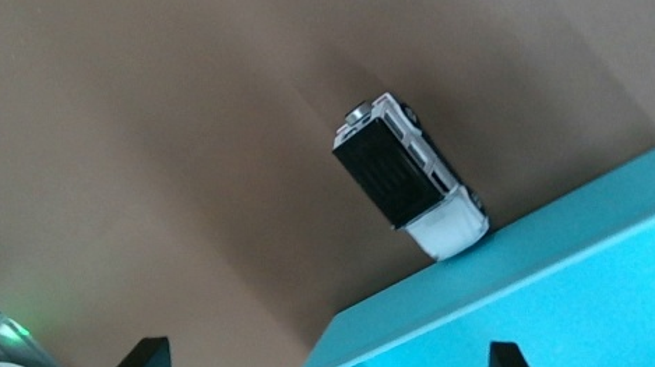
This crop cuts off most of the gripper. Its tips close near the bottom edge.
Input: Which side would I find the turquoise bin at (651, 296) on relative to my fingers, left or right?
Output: Right
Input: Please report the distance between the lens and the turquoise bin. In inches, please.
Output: Roughly 15.7 in
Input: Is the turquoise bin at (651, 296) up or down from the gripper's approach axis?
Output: Down
